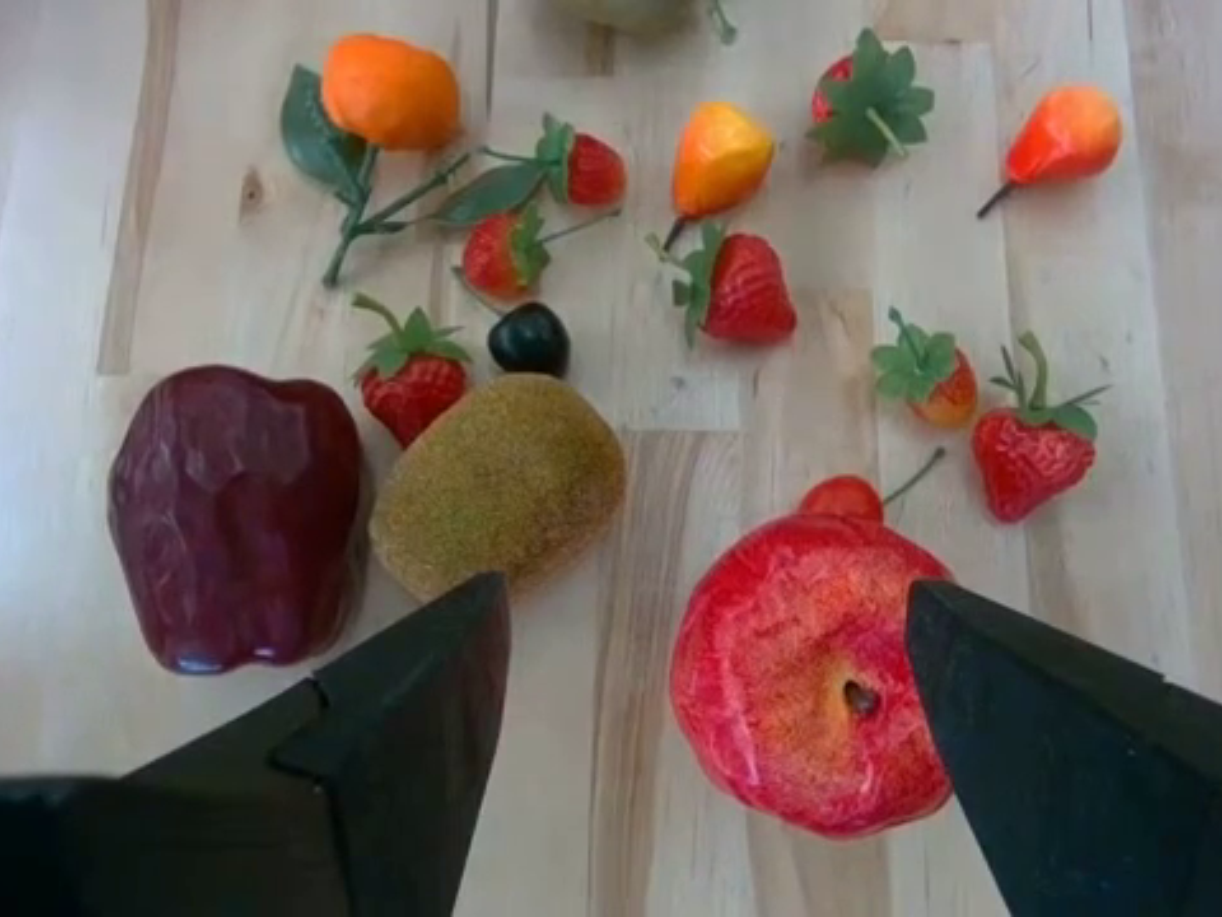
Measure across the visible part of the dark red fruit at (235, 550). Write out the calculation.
Physical size ~ 7.8 cm
Edges: (235, 368), (235, 668)
Apparent size = 668 - 368 = 300 px
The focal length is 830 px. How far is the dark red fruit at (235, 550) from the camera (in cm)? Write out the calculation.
Depth = focal length * physical size / apparent size = 830 * 7.8 / 300 = 21.6 cm
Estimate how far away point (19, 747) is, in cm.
25.5
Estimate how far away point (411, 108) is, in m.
0.256
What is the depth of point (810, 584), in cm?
18.5
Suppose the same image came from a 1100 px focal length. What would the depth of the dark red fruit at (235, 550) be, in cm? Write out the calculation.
Depth = focal length * physical size / apparent size = 1100 * 7.8 / 300 = 28.6 cm
